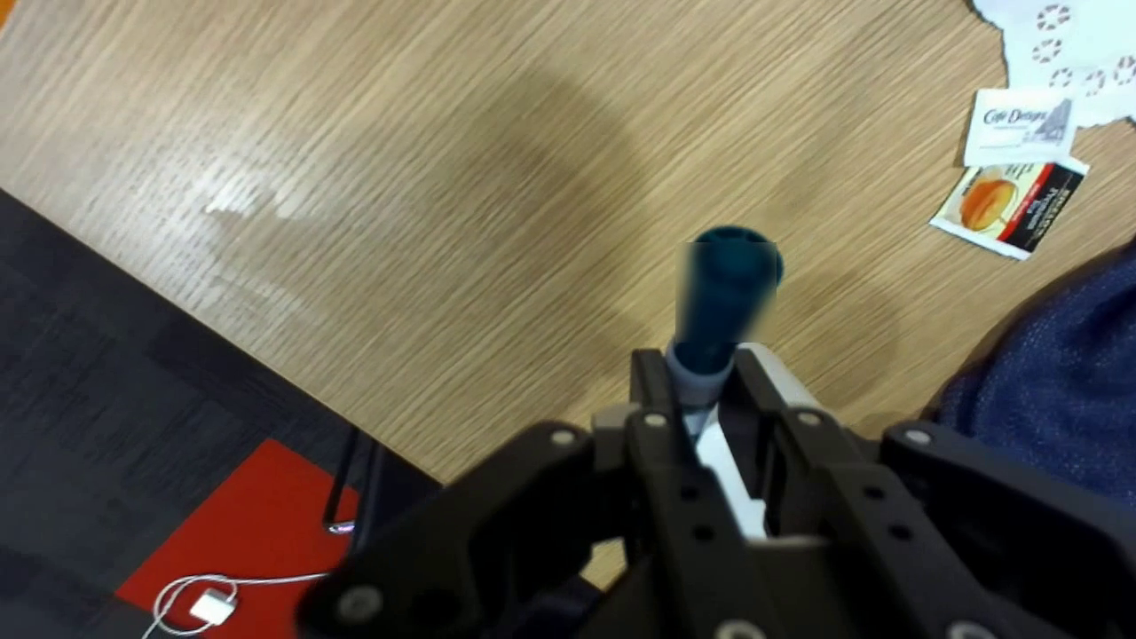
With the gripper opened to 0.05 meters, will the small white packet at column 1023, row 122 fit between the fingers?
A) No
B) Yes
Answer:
B
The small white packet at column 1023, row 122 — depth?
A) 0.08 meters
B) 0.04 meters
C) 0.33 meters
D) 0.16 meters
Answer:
C
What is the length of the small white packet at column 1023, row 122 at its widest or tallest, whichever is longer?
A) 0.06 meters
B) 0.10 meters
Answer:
A
